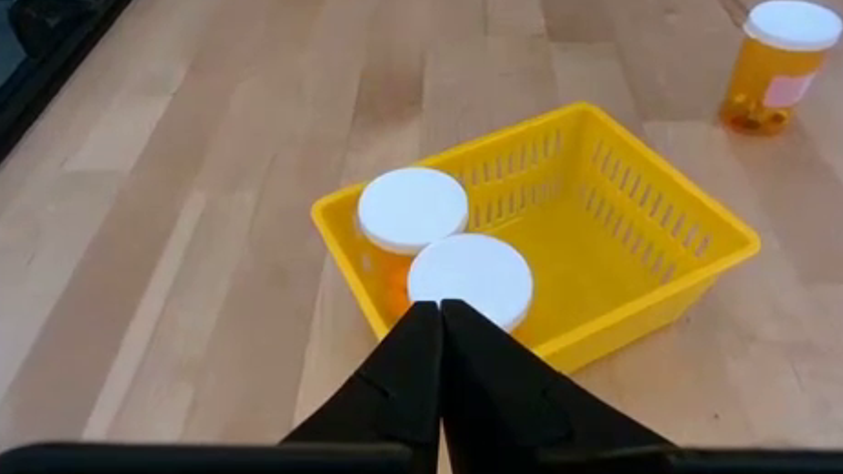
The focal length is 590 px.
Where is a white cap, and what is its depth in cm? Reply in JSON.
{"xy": [468, 268], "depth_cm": 21.0}
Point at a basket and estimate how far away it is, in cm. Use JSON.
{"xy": [626, 239], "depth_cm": 28.9}
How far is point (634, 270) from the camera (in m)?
0.29
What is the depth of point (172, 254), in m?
0.32
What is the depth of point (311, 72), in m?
0.44
